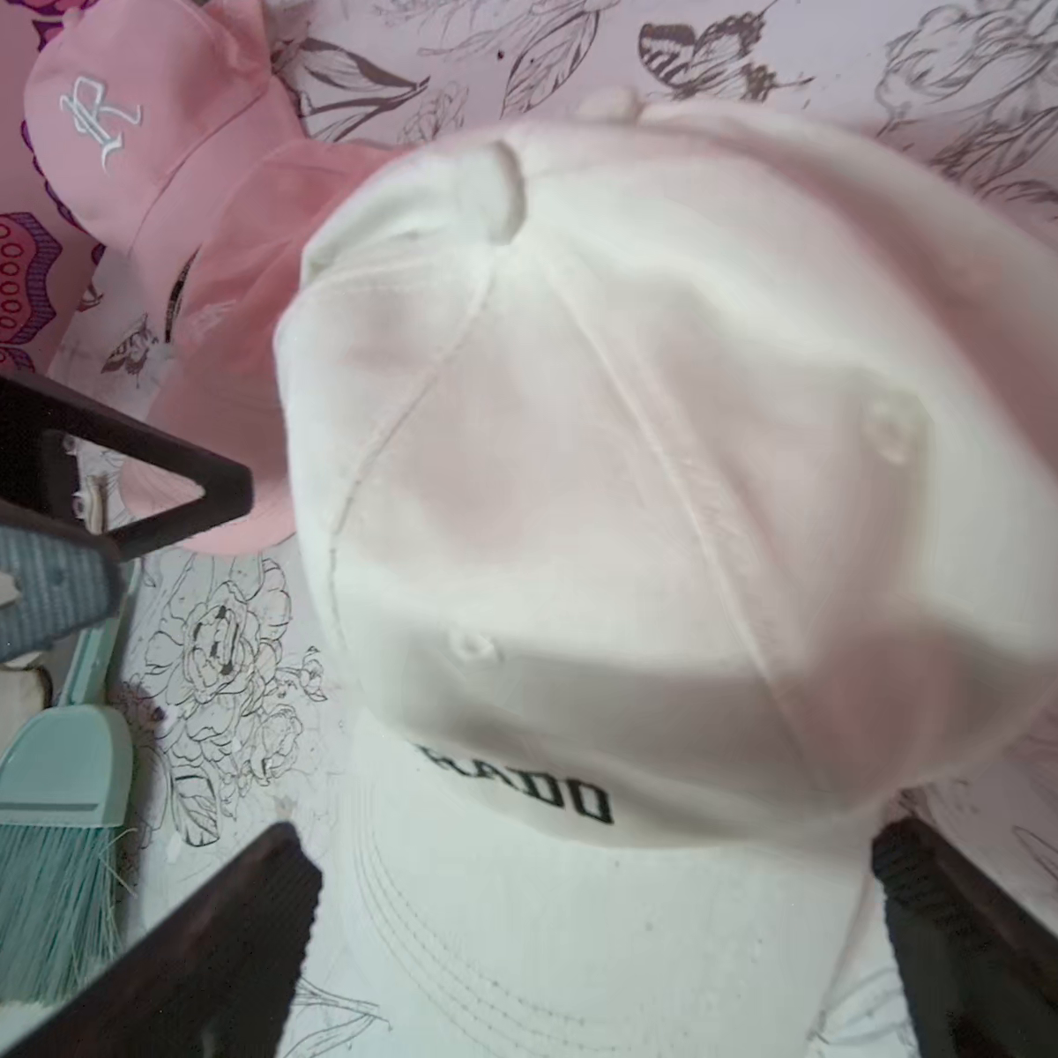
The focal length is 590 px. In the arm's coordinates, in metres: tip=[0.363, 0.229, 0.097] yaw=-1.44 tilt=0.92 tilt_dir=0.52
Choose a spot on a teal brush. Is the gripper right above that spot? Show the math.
Teal brush: pixel (21, 938)
Where the gripper would land: (734, 818)
Gap right in the picture: about -0.315 m
Gap up in the picture: about -0.056 m
Picture right, in the arm's axes = (cos(yaw), sin(yaw)) = (cos(-1.44), sin(-1.44)) = (0.130, -0.991)
Picture up, in the arm's axes = (-sin(yaw), cos(yaw)) = (0.991, 0.130)
Move = gap right * picture right + gap up * picture up = -0.315 * (0.130, -0.991) + (-0.056) * (0.991, 0.130) = (-0.096, 0.305) m
New position = tip + move = (0.363, 0.229) + (-0.096, 0.305) = (0.267, 0.534) m
Distance to move = sqrt((-0.096)^2 + 0.305^2) = 0.320 m
Lined up (within 0.02 m)? 0.320 >= 0.02, so no
